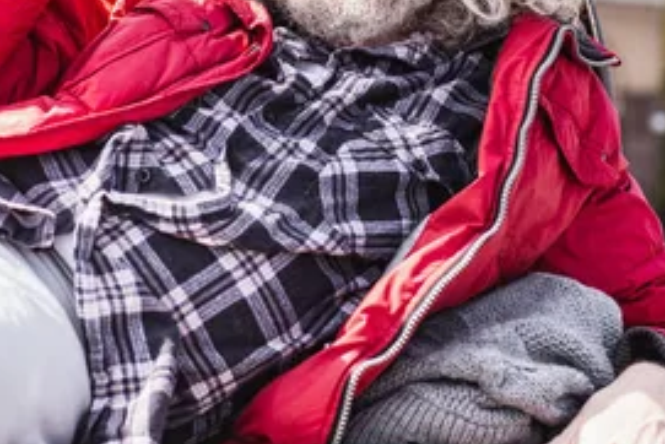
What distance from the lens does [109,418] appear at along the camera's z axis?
7.46ft

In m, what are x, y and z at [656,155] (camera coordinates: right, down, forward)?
(6.11, -1.27, 34.45)

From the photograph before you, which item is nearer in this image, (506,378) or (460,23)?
(506,378)

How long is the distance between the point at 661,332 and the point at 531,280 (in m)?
0.19

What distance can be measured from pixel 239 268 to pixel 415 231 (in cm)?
25

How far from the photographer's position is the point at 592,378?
2461 mm

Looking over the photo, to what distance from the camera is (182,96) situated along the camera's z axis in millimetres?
2561

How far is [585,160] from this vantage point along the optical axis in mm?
2626

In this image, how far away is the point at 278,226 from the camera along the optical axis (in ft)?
8.02

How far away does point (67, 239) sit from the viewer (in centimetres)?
242

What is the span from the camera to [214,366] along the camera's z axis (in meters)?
2.39

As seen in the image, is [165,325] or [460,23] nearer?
[165,325]

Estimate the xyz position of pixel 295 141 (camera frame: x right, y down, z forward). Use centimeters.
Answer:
(-5, -12, 258)

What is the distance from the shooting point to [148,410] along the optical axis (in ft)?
7.41

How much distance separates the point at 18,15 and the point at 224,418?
0.63 metres

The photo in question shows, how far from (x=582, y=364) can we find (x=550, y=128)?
1.16 feet

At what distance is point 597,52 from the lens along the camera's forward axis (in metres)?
2.73

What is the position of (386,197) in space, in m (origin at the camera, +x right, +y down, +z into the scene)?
(0.08, -0.04, 2.57)

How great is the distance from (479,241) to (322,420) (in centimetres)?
32

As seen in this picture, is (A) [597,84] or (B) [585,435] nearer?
(B) [585,435]

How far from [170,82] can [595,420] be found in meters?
0.77
